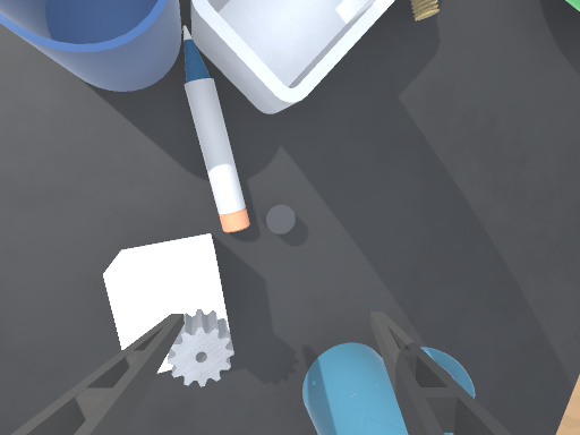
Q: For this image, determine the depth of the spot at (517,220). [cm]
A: 31.9
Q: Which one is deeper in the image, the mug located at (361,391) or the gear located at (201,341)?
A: mug
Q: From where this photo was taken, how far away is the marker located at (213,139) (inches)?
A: 8.8
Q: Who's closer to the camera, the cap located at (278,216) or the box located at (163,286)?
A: box
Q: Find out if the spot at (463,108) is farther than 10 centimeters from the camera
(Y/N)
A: Y
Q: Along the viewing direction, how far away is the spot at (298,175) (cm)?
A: 26.1
